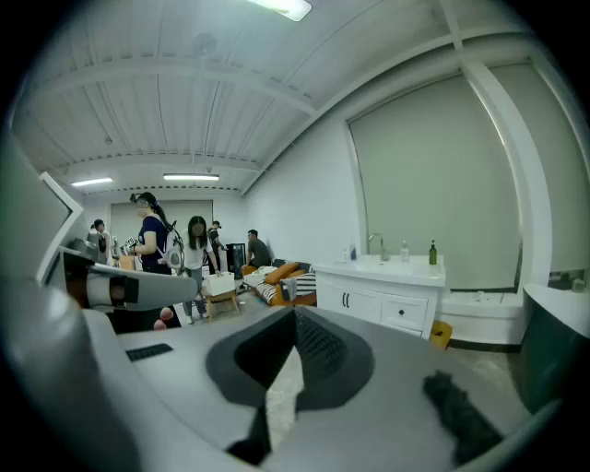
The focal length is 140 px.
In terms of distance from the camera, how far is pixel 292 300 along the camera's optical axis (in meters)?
1.556

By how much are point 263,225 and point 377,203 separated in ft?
8.742

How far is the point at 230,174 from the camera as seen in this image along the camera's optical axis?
10.982 ft

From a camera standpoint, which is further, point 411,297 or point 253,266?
point 253,266

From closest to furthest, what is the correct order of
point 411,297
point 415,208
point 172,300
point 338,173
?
point 172,300 < point 411,297 < point 415,208 < point 338,173

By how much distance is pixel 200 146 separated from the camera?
2007mm

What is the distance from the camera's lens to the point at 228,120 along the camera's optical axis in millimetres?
1610

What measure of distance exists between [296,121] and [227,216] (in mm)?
3382

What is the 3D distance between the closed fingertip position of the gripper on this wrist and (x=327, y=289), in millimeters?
1199

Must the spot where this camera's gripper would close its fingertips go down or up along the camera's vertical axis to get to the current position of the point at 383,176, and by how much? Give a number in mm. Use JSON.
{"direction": "up", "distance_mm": 711}

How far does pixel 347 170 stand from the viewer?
58.73 inches

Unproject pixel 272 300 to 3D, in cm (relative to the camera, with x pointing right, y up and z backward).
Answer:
(-31.2, -82.7, -167.6)

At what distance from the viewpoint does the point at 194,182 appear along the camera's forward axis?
11.015ft

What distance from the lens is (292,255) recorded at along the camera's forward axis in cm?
245.3

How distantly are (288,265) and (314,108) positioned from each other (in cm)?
233.5

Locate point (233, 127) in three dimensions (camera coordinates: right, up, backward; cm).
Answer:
(-102.0, 177.1, -179.2)

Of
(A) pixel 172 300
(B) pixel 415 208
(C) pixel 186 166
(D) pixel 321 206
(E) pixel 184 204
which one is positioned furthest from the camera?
(E) pixel 184 204

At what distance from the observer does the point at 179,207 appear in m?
3.378

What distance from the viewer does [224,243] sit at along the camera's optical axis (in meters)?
3.992

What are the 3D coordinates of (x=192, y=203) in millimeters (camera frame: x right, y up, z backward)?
(-3207, 1030, -3610)

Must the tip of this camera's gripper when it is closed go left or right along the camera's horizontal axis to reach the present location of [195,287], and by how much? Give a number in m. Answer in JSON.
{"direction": "left", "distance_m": 0.102}

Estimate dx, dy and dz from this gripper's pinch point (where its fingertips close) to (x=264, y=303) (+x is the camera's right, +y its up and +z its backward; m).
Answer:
(-0.538, -1.069, -2.049)

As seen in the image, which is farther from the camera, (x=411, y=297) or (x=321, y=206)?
(x=321, y=206)

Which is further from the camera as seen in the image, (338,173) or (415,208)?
(338,173)

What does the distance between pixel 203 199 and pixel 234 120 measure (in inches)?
115.61

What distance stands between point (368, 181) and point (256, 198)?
3010mm

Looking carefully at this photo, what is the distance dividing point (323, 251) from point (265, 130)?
221.1 centimetres
